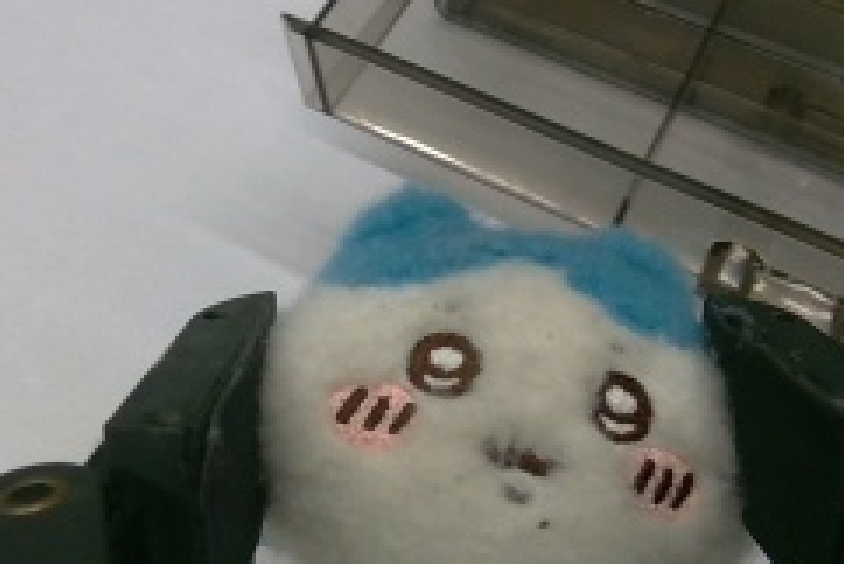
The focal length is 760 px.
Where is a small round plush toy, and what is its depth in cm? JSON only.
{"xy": [502, 467], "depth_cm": 8.1}
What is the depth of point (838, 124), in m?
0.20
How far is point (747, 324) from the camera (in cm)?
8.9
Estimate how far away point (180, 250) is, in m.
0.20
